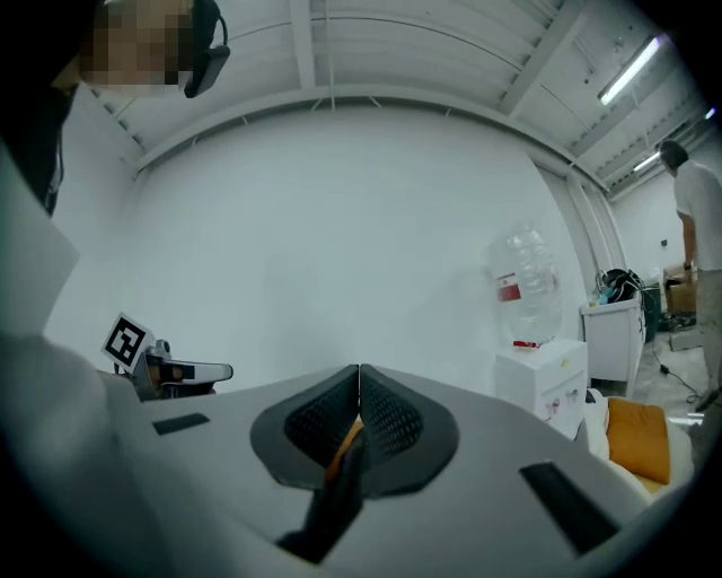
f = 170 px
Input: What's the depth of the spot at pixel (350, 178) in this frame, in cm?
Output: About 76.8 cm from the camera.
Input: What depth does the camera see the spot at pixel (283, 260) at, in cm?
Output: The spot at pixel (283, 260) sits about 67.5 cm away.
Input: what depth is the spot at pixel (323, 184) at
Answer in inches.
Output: About 29.6 in.
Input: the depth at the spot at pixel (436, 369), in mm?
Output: 628 mm or so.
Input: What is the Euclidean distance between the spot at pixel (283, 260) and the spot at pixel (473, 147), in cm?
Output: Best guess: 144.6 cm.
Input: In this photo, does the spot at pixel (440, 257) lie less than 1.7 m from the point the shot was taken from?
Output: yes
